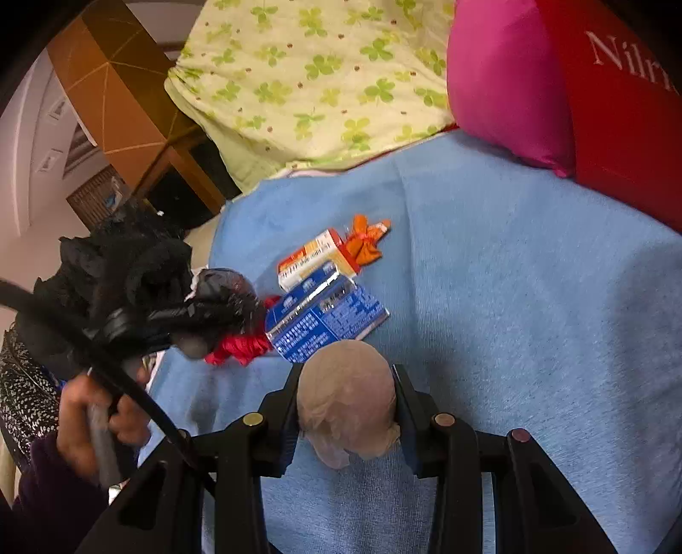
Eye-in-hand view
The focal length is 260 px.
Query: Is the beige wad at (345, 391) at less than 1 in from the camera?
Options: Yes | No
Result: No
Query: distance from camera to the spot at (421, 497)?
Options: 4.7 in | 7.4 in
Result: 4.7 in
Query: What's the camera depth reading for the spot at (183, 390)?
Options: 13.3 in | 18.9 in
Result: 13.3 in
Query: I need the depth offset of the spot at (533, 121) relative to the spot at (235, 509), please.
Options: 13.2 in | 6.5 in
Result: 6.5 in
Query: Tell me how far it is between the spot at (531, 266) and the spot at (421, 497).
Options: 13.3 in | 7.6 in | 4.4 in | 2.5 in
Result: 7.6 in
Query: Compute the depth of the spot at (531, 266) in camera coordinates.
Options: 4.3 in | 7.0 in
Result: 7.0 in
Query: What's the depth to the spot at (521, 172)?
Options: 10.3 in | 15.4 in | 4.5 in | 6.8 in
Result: 10.3 in
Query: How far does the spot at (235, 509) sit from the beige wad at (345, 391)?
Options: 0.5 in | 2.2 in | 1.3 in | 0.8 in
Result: 2.2 in
